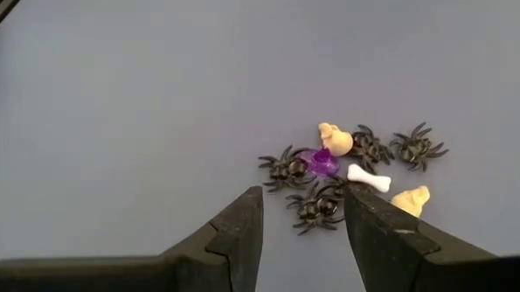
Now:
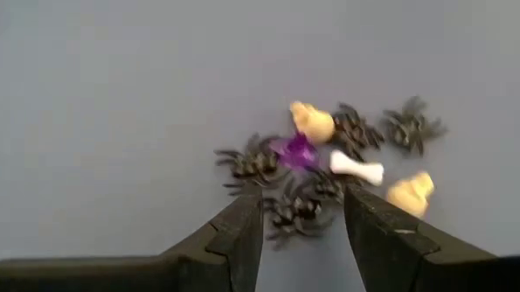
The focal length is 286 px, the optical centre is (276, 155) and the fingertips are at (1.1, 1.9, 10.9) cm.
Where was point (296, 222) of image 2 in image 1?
[318, 217]
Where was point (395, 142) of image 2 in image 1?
[403, 158]
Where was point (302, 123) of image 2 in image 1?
[327, 139]
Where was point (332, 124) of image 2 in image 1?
[351, 141]
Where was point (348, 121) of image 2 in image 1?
[364, 139]
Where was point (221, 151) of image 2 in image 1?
[263, 157]
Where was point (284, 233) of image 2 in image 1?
[307, 224]
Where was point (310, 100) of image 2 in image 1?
[335, 121]
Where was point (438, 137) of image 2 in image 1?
[440, 157]
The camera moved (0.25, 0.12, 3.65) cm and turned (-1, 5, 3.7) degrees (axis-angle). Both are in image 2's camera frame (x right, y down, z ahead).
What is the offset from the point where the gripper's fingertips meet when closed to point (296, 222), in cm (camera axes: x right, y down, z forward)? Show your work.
In image 1: (318, 217)
Lens distortion: small
Without the rotation = (318, 217) rotated by (1, -5, -3.7) degrees = (296, 209)
Shift in y = 209 - 222 = -13 px
Pixels from centre = 209 - 155 = 54 px
Depth = (focal length * move down - pixels from centre * move ahead) / shift = (286 * 0.12 - 54 * 3.65) / (-13) = (34.32 - 197.1) / (-13) = -162.78 / (-13) = 12.5 cm
Right of the camera = (x - centre x) * depth / focal length = (296 - 276) * 12.5 / 286 = 0.9 cm
Down from the camera = (y - centre y) * depth / focal length = (222 - 155) * 12.5 / 286 = 2.9 cm
From the fingertips = (right, down, depth) - fingertips = (0.9, 2.9, 12.5) - (1.1, 1.9, 10.9) = (-0.2, 1.0, 1.6) cm
Between the fingers? maybe
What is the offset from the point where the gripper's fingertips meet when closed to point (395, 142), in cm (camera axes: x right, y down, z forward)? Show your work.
In image 1: (403, 158)
Lens distortion: small
Without the rotation = (403, 158) rotated by (1, -5, -3.7) degrees = (374, 146)
Shift in x = 374 - 395 = -21 px
Pixels from centre = 374 - 276 = 98 px
Depth = (focal length * move right - pixels from centre * move ahead) / shift = (286 * 0.25 - 98 * 3.65) / (-21) = (71.5 - 357.7) / (-21) = -286.2 / (-21) = 13.6 cm
Right of the camera = (x - centre x) * depth / focal length = (395 - 276) * 13.6 / 286 = 5.7 cm
Down from the camera = (y - centre y) * depth / focal length = (142 - 155) * 13.6 / 286 = -0.6 cm
From the fingertips = (right, down, depth) - fingertips = (5.7, -0.6, 13.6) - (1.1, 1.9, 10.9) = (4.6, -2.5, 2.7) cm
Between the fingers? no
